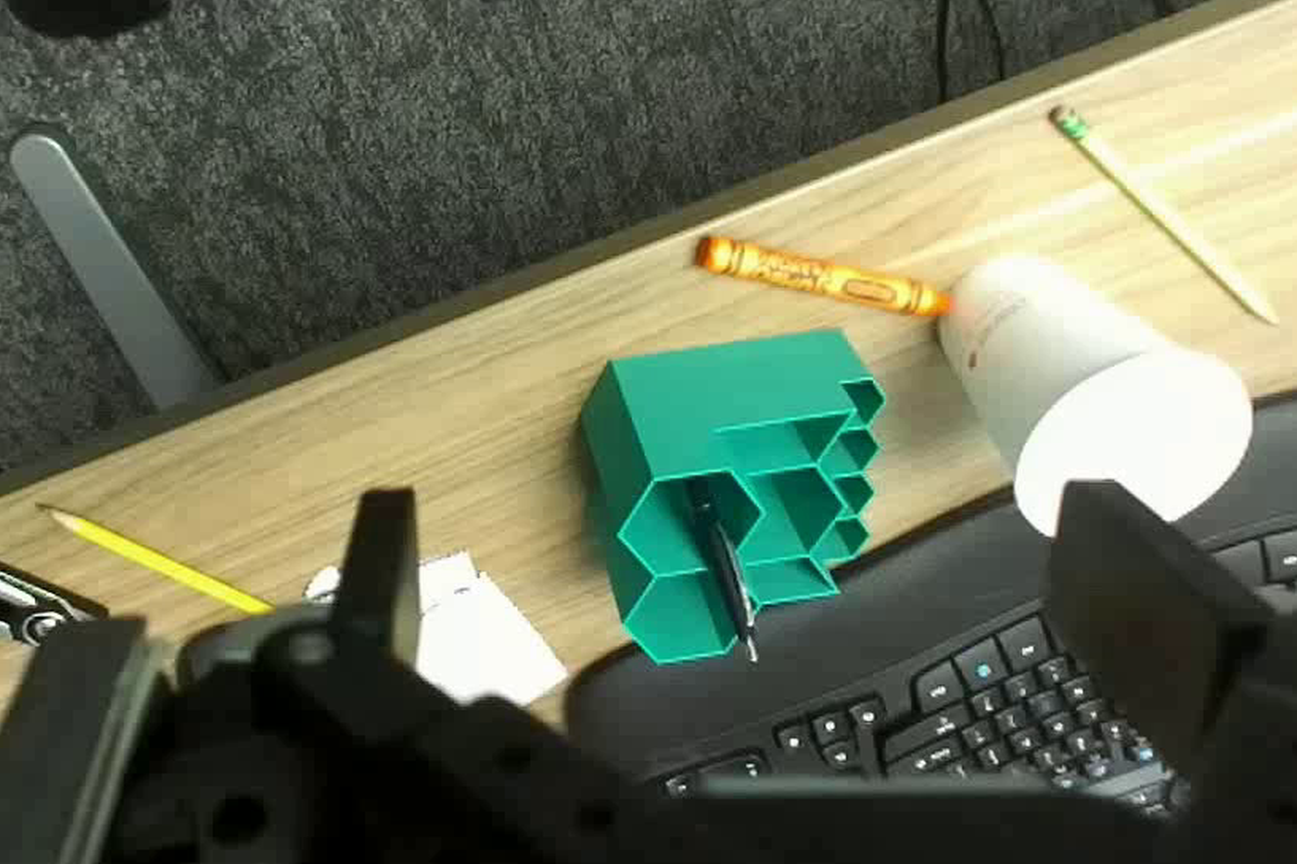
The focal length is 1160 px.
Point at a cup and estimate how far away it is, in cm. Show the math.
Pixel: (1032, 350)
Endpoints: (1019, 507), (1132, 313)
Apparent span = √((1132 − 1019)² + (507 − 313)²) = 225 px
Actual span ≈ 8.9 cm
Distance = focal length × actual span / apparent span = 1160 × 8.9 / 225 = 45.9 cm
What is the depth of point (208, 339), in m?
1.37
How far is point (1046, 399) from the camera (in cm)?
44.5
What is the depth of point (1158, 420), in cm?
44.6
